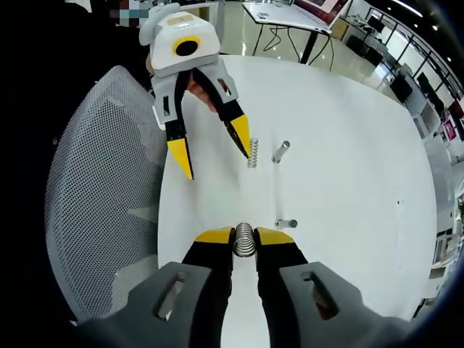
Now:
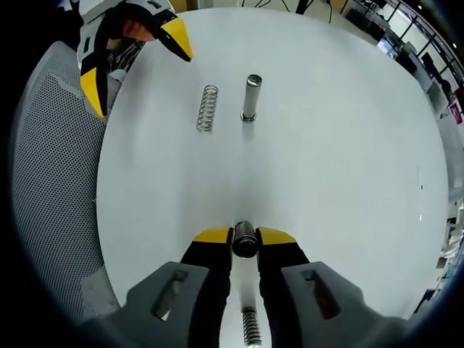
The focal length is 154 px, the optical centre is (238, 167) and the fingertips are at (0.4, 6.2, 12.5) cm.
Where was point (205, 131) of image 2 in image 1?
[252, 167]
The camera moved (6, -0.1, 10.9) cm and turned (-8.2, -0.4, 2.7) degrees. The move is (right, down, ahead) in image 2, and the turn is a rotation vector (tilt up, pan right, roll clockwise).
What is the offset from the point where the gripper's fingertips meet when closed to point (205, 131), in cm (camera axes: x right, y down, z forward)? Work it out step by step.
Match in image 1: (252, 167)
Lens distortion: small
With the camera's turn undone = (252, 167) rotated by (8.2, 0.4, -2.7) degrees = (253, 144)
Shift in x = 253 - 205 = 48 px
Pixels from centre = 253 - 238 = 15 px
Depth = (focal length * move right - pixels from centre * move ahead) / shift = (154 * 6 - 15 * 10.9) / 48 = (924 - 163.5) / 48 = 760.5 / 48 = 15.8 cm
Right of the camera ~ -3.5 cm
Down from the camera ~ -3.9 cm
From the fingertips = (right, down, depth) - fingertips = (-3.5, -3.9, 15.8) - (0.4, 6.2, 12.5) = (-3.9, -10.1, 3.3) cm
Between the fingers? no
